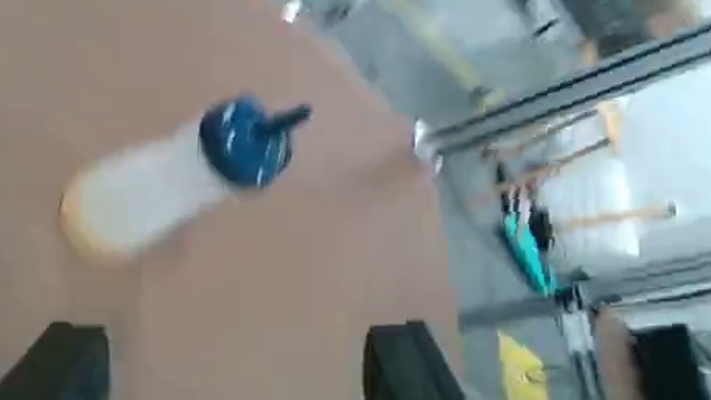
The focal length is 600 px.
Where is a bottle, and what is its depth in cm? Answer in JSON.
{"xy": [137, 195], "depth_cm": 38.5}
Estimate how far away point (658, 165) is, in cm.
333.6
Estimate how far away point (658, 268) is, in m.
1.267
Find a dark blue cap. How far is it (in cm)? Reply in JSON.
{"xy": [245, 140], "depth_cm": 33.7}
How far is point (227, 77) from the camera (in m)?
0.613
